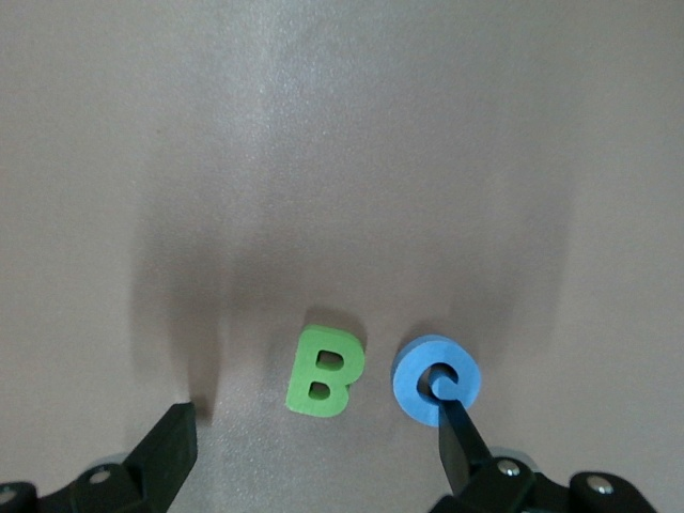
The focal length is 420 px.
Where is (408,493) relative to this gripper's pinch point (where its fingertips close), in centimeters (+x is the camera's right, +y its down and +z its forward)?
(3.7, 3.4, 0.0)

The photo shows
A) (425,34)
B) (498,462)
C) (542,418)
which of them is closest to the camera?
(498,462)

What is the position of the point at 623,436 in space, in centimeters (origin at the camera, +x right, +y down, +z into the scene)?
(11.2, 7.2, 16.4)

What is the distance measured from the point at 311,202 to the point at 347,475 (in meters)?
0.11

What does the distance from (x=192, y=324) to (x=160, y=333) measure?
0.041 feet

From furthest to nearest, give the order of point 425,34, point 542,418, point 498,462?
1. point 542,418
2. point 425,34
3. point 498,462

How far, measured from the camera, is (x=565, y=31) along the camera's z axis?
0.14 metres

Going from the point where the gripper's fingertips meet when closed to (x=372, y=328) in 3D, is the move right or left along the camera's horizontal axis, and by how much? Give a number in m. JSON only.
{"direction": "right", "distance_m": 0.021}

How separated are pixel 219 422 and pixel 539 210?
144mm

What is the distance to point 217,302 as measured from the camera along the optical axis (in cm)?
15.1

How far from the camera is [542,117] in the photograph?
0.15 meters

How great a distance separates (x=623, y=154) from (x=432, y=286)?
8.5 centimetres

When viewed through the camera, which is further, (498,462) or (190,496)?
(190,496)

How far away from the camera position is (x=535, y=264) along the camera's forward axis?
0.504ft

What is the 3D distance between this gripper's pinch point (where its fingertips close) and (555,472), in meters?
0.10

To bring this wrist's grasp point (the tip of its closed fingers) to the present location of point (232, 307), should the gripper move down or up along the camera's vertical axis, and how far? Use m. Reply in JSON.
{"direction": "up", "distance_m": 0.042}

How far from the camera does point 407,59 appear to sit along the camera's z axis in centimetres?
14.3

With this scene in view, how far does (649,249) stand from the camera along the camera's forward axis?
15.5cm

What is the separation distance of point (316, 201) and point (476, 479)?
98 millimetres

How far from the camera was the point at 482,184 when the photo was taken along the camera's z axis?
0.489 ft

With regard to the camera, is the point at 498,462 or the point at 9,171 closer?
the point at 498,462

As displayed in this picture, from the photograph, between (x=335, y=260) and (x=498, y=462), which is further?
(x=335, y=260)

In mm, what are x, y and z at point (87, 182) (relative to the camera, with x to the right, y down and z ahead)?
(-90, -27, 144)

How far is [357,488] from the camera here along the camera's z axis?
163 millimetres

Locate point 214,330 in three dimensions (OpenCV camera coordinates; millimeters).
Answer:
(-48, 27, 152)

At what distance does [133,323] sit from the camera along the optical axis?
0.15 m

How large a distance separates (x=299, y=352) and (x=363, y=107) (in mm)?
89
